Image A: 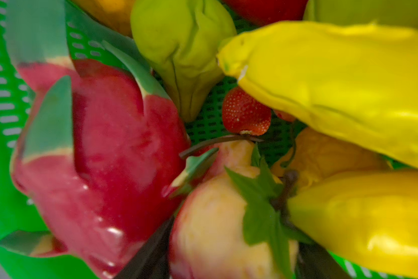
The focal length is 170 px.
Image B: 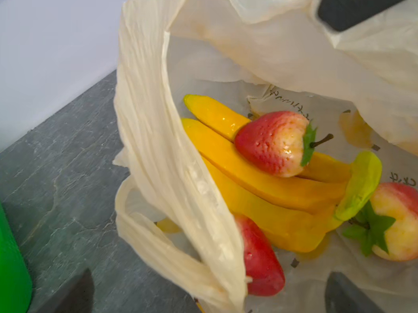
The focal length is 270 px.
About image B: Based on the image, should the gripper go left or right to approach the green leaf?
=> Right
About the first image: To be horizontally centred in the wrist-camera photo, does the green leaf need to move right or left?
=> Left
